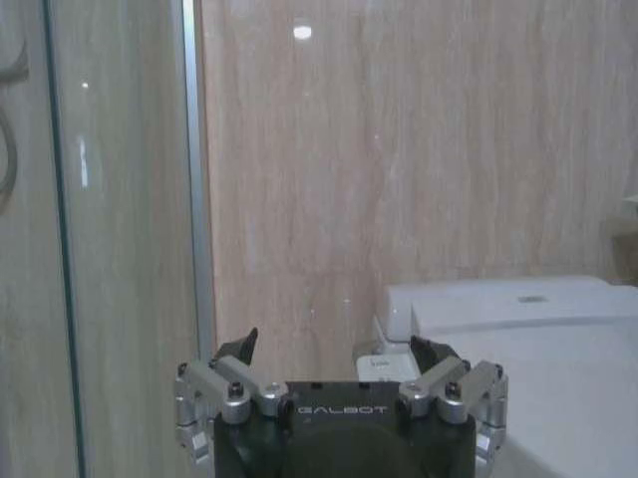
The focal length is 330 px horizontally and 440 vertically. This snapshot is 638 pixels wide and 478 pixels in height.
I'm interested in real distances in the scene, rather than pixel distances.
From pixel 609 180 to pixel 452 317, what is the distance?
0.597 metres

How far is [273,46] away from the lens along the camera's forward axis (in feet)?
2.599

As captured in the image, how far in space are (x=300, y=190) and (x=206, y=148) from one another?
0.227 metres

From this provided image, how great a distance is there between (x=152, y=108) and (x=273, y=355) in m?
0.497

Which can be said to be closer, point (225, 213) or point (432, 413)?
point (432, 413)

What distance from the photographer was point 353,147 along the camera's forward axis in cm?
79.0

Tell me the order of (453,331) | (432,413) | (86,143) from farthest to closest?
(86,143), (453,331), (432,413)

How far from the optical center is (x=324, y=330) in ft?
2.565

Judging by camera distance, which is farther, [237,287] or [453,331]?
[237,287]

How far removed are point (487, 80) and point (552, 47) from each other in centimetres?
17.2

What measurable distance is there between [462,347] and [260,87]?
618mm

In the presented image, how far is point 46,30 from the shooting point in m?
0.706

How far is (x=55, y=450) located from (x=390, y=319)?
79.6 cm

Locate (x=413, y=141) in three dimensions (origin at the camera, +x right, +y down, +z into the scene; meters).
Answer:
(0.220, -0.185, 0.791)

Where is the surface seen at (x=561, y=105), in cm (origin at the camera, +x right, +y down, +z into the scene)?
(58.7, -25.5, 79.5)

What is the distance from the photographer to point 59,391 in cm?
74.6

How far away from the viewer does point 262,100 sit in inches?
31.12

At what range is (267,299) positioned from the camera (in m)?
0.784

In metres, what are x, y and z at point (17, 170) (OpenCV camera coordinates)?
(-0.694, -0.124, 0.740)

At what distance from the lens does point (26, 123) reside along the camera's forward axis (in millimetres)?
733

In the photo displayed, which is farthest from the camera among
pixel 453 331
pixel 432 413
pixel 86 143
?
pixel 86 143

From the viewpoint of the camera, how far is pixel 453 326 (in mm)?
503

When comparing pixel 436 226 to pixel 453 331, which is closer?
pixel 453 331
